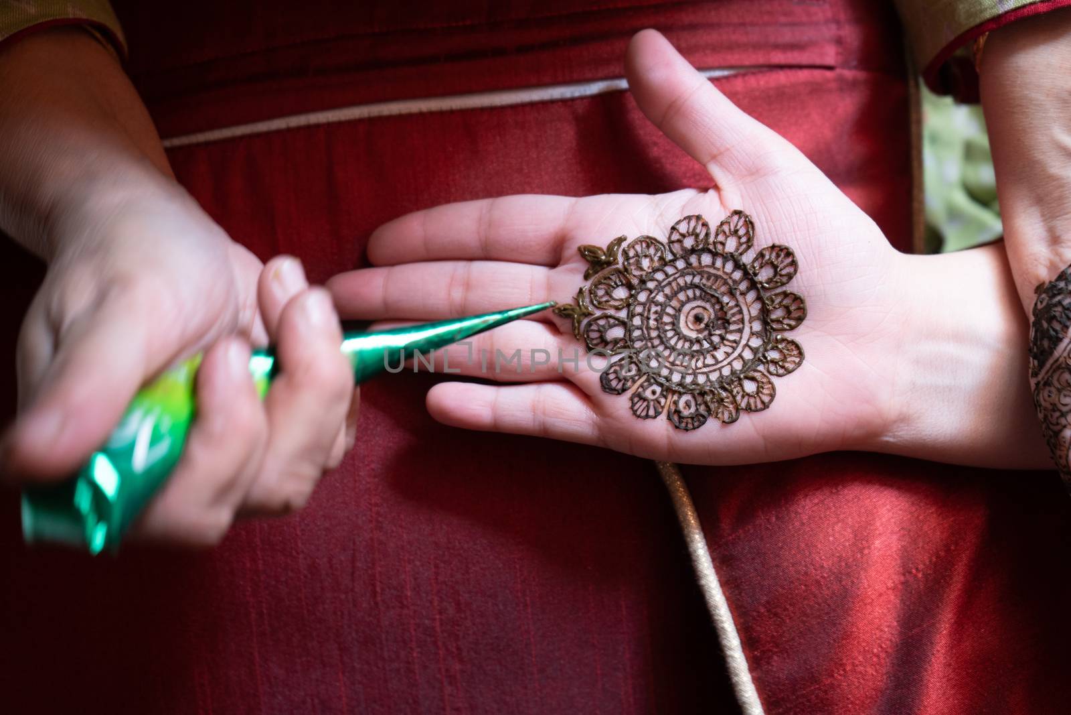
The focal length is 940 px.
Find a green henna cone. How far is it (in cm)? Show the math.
Pixel: (173, 418)
Edge pixels: (23, 521), (549, 302)
Apparent size = √((549 − 23)² + (521 − 302)²) = 570 px
True size ≈ 14.5 cm
Depth = focal length × true size ÷ apparent size = 940 × 14.5 ÷ 570 = 23.9 cm
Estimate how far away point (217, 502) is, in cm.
24.8
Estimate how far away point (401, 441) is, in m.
0.359
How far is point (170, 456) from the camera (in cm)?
24.3
